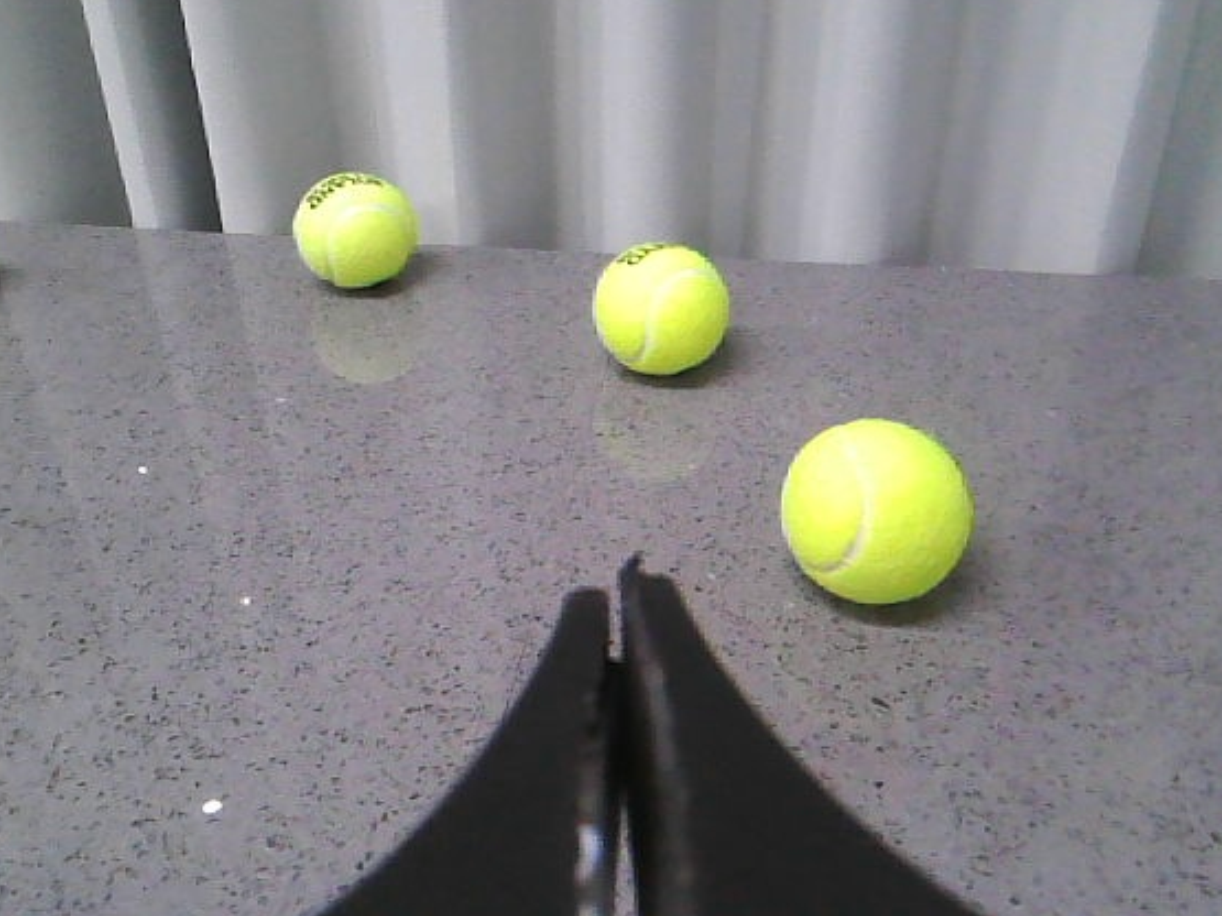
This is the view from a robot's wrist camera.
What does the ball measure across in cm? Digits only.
6.7

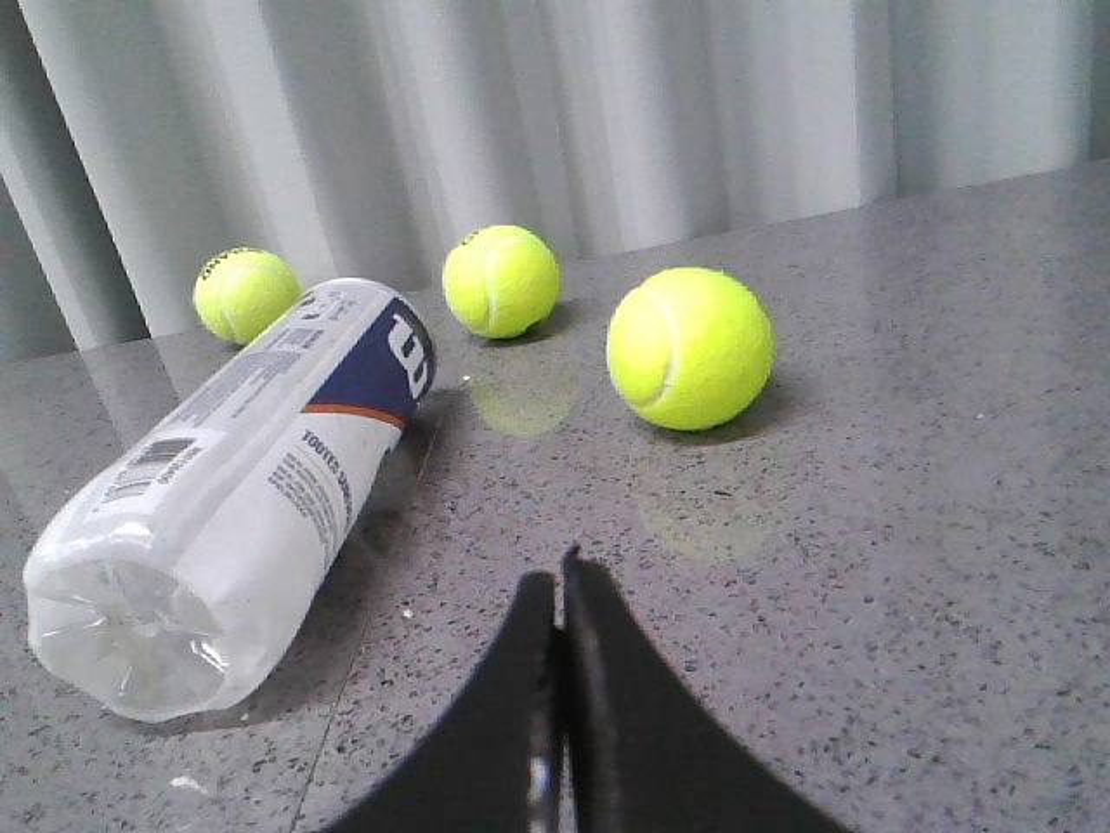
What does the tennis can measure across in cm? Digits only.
7.4

